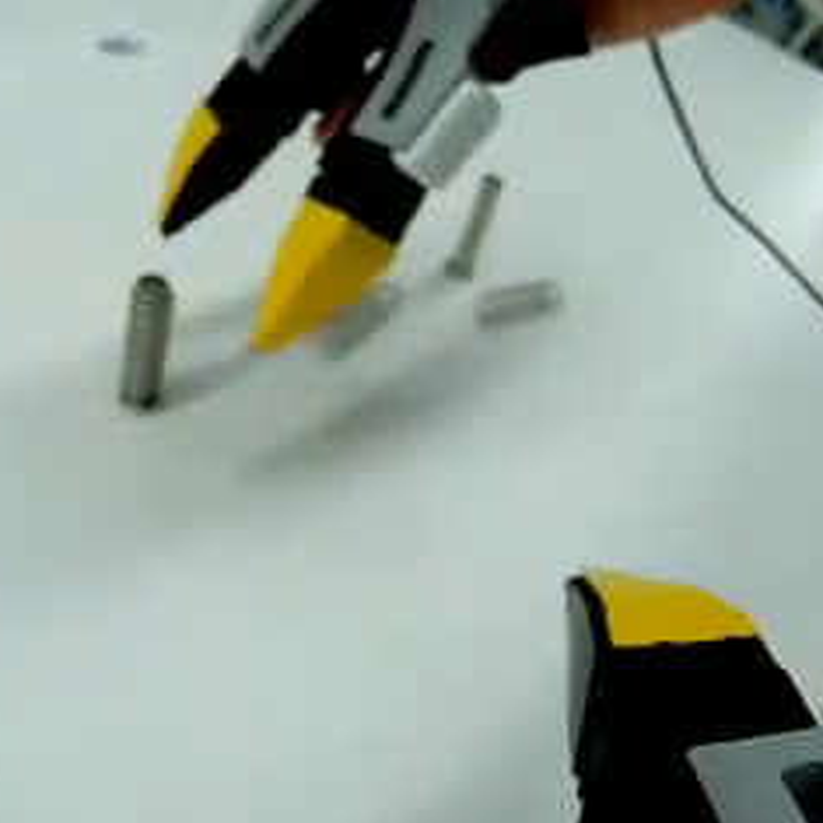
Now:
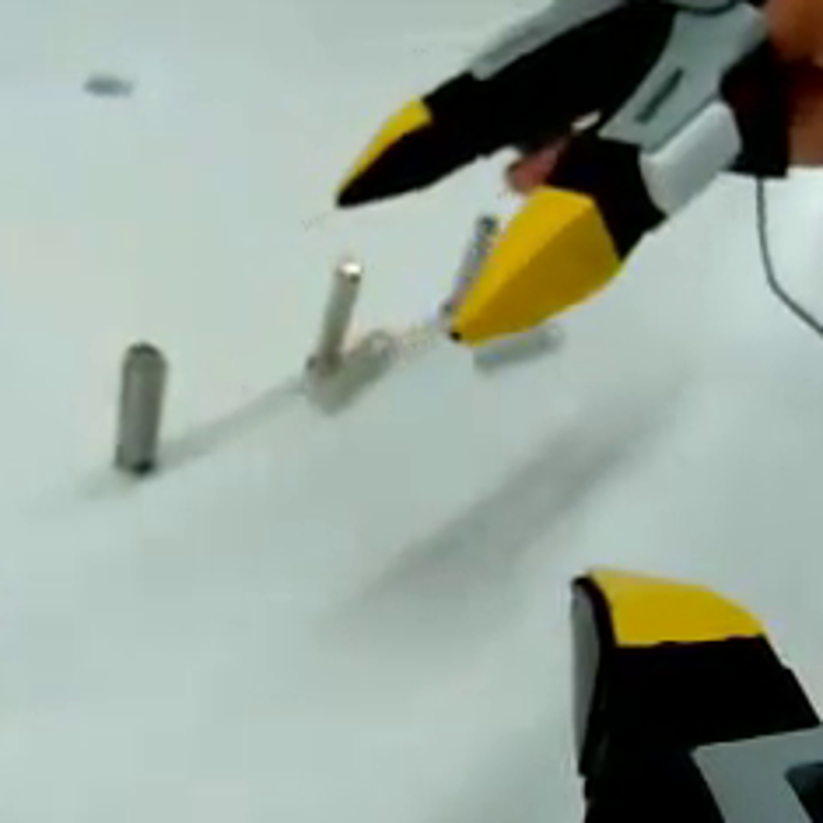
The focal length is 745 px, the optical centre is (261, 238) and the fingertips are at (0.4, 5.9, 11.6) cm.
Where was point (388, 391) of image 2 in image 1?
[392, 339]
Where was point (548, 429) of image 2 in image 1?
[549, 383]
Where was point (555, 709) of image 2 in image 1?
[550, 704]
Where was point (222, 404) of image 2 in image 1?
[226, 343]
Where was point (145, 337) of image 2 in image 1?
[153, 270]
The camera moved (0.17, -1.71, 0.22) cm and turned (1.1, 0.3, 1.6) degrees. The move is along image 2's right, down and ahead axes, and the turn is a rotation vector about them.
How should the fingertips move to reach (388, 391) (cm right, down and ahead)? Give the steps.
Same point in image 1: (392, 339)
Lens distortion: too large to triangulate
Depth ≈ 32.4 cm
Right of the camera ≈ 5.7 cm
Down from the camera ≈ 6.8 cm
From the fingertips = (right, down, depth) − fingertips = (5.7, 6.8, 32.4) − (0.4, 5.9, 11.6) = (5.3, 0.9, 20.8) cm
Between the fingers? no
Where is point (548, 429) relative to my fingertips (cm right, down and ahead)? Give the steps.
Same point in image 1: (549, 383)
Lens distortion: too large to triangulate
Depth ≈ 31.7 cm
Right of the camera ≈ 13.2 cm
Down from the camera ≈ 8.8 cm
From the fingertips = (right, down, depth) − fingertips = (13.2, 8.8, 31.7) − (0.4, 5.9, 11.6) = (12.8, 2.9, 20.1) cm
Between the fingers? no
